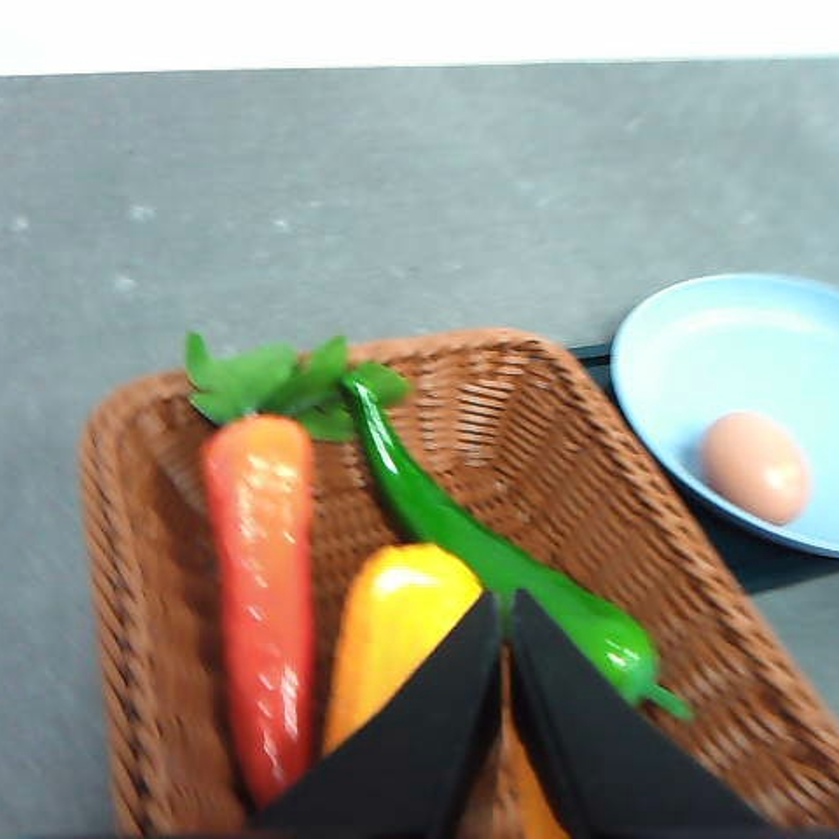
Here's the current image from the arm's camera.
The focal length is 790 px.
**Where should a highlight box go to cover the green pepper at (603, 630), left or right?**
Right.

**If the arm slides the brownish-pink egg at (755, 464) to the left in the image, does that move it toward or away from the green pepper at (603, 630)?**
Toward.

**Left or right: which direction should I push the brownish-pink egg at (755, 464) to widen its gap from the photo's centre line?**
Right.

